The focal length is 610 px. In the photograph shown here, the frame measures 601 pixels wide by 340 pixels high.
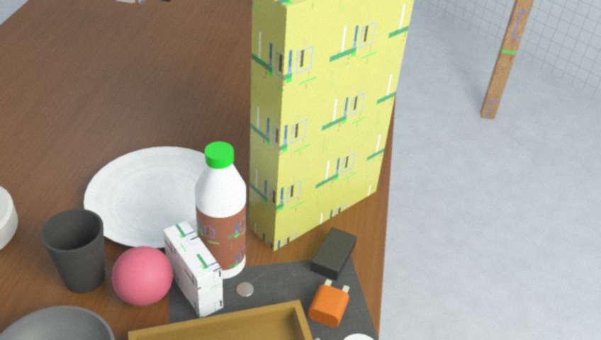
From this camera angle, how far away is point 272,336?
2.224 feet

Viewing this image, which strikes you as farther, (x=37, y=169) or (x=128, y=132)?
(x=128, y=132)

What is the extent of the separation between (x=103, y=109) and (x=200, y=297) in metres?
0.441

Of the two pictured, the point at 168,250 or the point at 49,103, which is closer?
the point at 168,250

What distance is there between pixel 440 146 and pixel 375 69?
1.774 metres

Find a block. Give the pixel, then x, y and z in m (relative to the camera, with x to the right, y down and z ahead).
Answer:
[333, 253], at (0.040, 0.103, 0.752)

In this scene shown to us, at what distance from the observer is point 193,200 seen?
2.722ft

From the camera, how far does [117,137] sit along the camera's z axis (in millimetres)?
928

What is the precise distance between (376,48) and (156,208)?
358 mm

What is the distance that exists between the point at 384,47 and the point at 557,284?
1.505 m

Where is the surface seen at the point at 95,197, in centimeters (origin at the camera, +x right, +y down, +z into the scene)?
(-27.0, 3.7, 80.4)

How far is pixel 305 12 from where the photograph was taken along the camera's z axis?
577mm

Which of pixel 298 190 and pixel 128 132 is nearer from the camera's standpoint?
pixel 298 190

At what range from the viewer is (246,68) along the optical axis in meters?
1.099

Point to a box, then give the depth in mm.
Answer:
(194, 269), 656 mm

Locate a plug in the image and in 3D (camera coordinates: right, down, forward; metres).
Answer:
(329, 304), at (0.032, 0.152, 0.690)

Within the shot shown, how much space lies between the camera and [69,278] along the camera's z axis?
0.685 m

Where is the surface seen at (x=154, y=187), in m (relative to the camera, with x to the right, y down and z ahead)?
(-0.202, 0.024, 0.844)

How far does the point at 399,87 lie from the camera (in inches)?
107.21

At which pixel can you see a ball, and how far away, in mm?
(142, 275), 659 mm

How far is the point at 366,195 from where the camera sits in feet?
2.818
